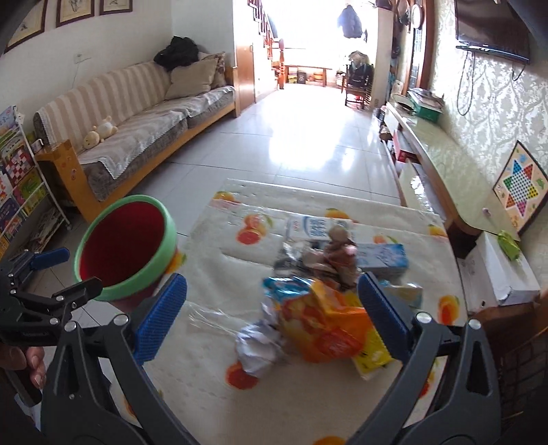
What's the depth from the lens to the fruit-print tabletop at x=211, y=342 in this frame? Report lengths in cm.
23.2 cm

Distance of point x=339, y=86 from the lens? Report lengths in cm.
370.7 cm

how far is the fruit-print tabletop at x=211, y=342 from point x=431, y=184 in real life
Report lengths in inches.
40.4 in

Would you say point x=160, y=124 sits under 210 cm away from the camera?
yep

